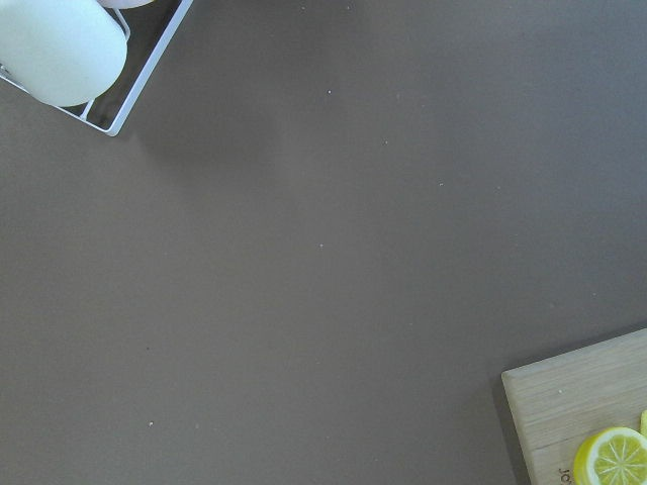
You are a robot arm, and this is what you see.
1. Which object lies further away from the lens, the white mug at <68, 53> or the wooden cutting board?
the wooden cutting board
